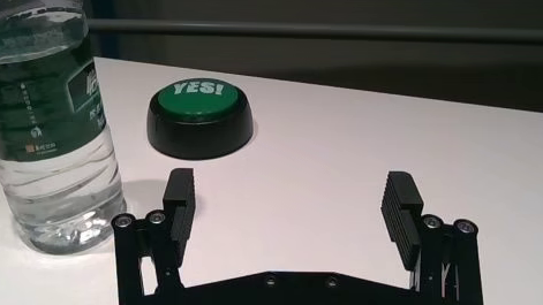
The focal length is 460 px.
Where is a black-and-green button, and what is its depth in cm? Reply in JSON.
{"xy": [200, 119], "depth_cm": 34.0}
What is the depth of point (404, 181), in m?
0.166
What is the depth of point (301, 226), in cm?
28.6
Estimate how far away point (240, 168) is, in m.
0.338
